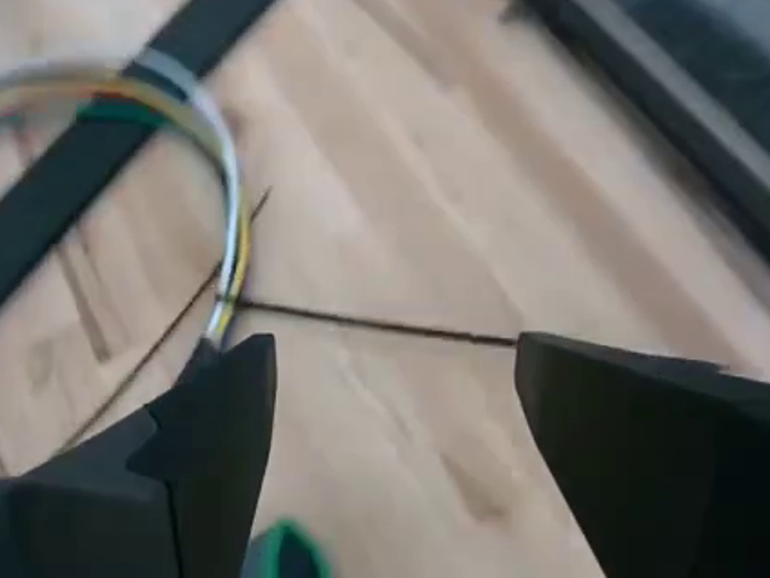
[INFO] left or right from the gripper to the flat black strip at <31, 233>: left
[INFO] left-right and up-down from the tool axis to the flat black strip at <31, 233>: left: 205 mm and down: 61 mm
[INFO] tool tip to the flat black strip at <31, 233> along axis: 251 mm
